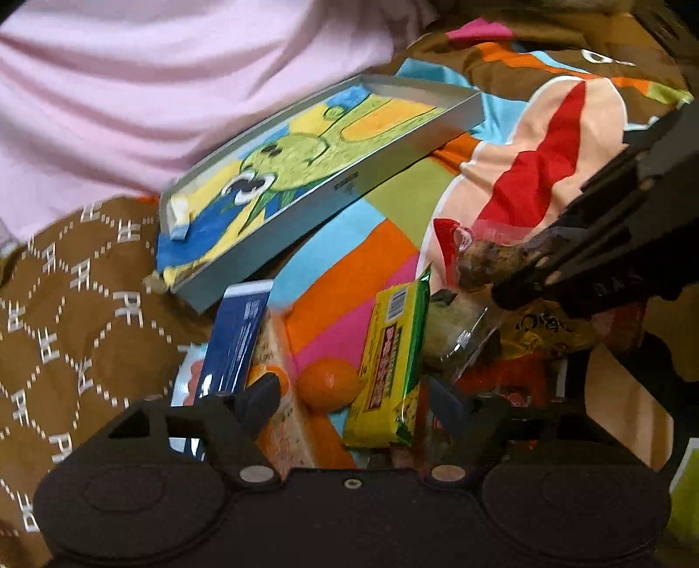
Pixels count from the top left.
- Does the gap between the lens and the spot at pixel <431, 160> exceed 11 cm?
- Yes.
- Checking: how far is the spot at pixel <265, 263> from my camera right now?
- About 26.4 cm.
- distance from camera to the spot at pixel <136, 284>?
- Roughly 24.0 cm.
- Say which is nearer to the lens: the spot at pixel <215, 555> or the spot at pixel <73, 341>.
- The nearer one is the spot at pixel <215, 555>.
